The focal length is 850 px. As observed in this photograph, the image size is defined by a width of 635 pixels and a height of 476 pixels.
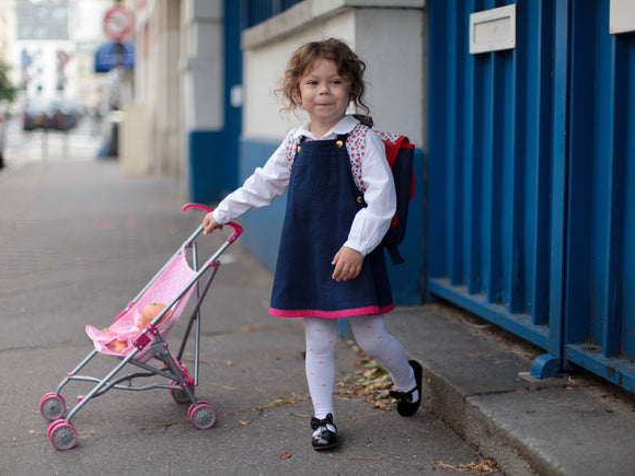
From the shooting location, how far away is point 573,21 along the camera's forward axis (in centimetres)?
352

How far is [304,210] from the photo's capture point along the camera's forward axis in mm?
3367

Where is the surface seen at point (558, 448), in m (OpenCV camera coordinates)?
(0.82, 0.72, 2.90)

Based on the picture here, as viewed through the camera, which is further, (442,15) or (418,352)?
(442,15)

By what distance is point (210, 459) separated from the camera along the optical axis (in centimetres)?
336

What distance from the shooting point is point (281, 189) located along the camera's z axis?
11.9 ft

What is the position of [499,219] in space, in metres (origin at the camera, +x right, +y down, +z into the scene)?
(0.94, -0.10, 4.38)

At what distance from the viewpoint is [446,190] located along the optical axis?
16.1 feet

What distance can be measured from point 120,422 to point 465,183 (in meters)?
2.25

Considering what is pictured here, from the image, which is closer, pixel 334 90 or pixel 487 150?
pixel 334 90

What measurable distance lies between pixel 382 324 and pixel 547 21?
1.56 m

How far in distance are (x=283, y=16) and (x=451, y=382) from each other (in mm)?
3589

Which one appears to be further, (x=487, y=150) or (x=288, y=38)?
(x=288, y=38)

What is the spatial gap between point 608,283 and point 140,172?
15.9 meters

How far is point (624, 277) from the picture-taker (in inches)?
134

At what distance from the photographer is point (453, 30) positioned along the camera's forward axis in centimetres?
472

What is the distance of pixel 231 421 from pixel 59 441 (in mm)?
744

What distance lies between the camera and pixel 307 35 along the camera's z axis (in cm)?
590

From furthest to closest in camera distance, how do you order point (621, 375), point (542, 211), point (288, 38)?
point (288, 38)
point (542, 211)
point (621, 375)

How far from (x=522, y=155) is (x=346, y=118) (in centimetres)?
114

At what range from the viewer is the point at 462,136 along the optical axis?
4.75 meters

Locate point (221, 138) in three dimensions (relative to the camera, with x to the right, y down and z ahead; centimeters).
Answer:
(-133, -139, 1184)

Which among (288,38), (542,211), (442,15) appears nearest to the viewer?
(542,211)
